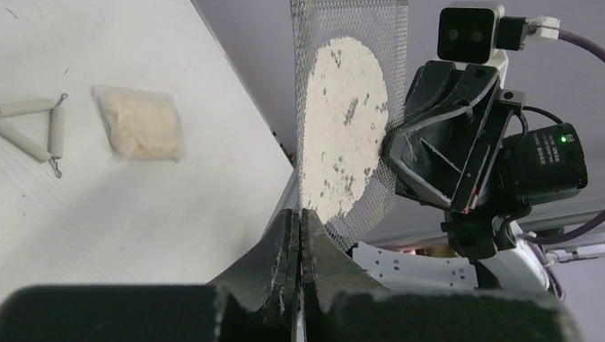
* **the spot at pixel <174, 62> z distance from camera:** 55.8 cm
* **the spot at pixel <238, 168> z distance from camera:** 62.4 cm
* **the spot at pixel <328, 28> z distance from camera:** 16.0 cm
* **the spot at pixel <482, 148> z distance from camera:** 26.8 cm
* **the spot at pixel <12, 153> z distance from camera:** 34.4 cm
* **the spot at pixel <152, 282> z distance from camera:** 43.6 cm
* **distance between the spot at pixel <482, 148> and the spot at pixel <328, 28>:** 16.3 cm
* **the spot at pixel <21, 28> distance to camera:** 37.9 cm
